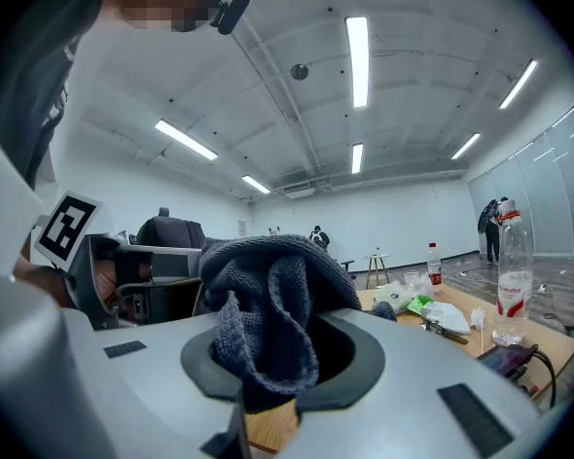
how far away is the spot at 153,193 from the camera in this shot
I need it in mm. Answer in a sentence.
From the viewpoint of this photo, the spot at 153,193 is 2461mm away.

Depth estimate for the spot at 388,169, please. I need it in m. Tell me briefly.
From the lens, the spot at 388,169 is about 3.890m away.

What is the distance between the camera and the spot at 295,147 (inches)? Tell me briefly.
From the lens, the spot at 295,147 is about 125.4in away.

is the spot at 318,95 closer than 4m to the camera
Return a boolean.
True

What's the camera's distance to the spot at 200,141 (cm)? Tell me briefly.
The camera is separated from the spot at 200,141 by 257.2cm.

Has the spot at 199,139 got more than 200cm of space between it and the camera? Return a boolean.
True

